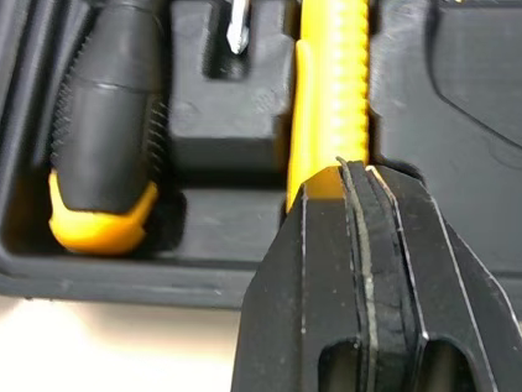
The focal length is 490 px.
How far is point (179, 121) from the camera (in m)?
0.112
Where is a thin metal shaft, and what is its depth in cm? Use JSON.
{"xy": [238, 34], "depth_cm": 12.1}
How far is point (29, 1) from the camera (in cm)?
11.5
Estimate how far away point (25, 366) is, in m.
0.125
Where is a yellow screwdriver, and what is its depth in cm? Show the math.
Position in the image: (332, 102)
Opposite edges: (298, 41), (368, 45)
Span in the image = sqrt((368 - 298)^2 + (45 - 41)^2) = 70 px
True span: about 1.6 cm
Depth = focal length * true span / span in the image = 490 * 1.6 / 70 = 11.2 cm
